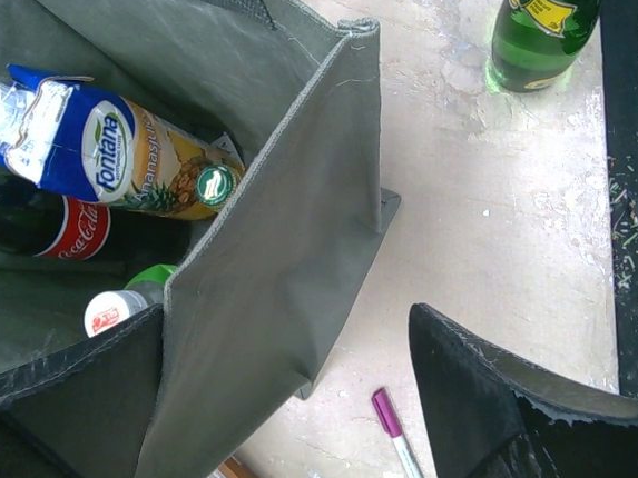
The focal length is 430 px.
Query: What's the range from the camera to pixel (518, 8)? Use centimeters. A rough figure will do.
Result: 29 cm
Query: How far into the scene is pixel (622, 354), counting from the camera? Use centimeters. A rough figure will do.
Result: 36 cm
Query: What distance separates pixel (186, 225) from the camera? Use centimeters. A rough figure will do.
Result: 46 cm
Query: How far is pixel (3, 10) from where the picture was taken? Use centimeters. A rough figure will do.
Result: 25 cm
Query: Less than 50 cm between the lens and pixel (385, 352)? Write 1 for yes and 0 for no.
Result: 1
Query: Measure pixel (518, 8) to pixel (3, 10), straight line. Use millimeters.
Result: 326 mm
